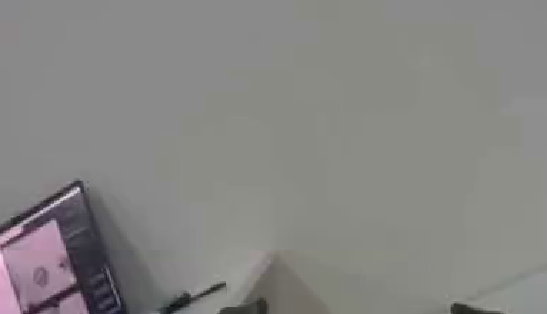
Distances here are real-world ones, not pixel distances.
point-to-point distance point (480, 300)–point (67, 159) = 68 centimetres
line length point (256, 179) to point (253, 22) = 23 centimetres
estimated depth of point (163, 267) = 80 centimetres
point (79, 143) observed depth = 80 centimetres
